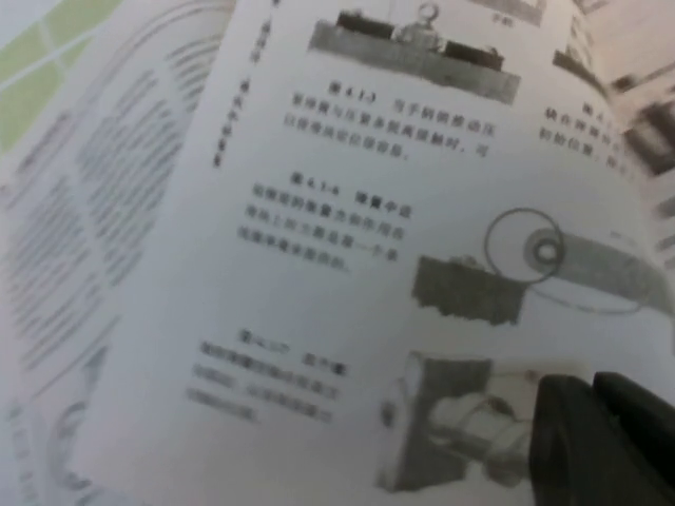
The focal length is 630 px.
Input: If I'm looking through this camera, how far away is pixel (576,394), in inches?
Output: Approximately 3.9 inches.
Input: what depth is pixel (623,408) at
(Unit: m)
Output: Estimated at 0.096 metres.
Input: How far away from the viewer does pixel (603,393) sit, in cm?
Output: That's 10.1 centimetres.
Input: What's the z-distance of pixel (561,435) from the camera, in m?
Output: Estimated at 0.093 metres.
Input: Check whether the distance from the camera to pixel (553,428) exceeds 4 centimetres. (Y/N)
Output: Y
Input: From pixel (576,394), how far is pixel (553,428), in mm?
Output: It's about 6 millimetres.
